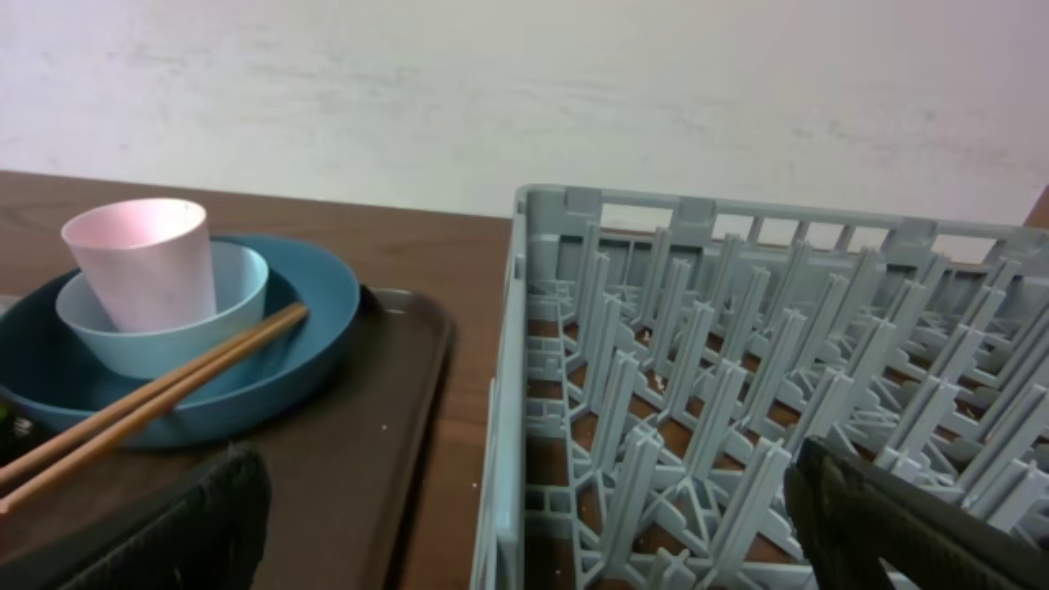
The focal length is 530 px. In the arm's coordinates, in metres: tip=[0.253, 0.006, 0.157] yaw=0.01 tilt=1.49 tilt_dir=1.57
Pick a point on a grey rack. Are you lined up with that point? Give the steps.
Grey rack: pixel (738, 377)
Spot straight below the gripper: below the image
Gap right in the image: about 0.110 m
Gap up in the image: about 0.141 m
Image right, in the arm's axes = (cos(yaw), sin(yaw)) = (cos(0.01), sin(0.01)) = (1.000, 0.010)
Image up, in the arm's axes = (-sin(yaw), cos(yaw)) = (-0.010, 1.000)
Move = gap right * image right + gap up * image up = 0.110 * (1.000, 0.010) + 0.141 * (-0.010, 1.000) = (0.109, 0.142) m
Target = tip + move = (0.253, 0.006) + (0.109, 0.142) = (0.362, 0.148) m
Length of the move = sqrt(0.109^2 + 0.142^2) = 0.179 m
Lined up (within 0.02 m)? 0.179 >= 0.02, so no
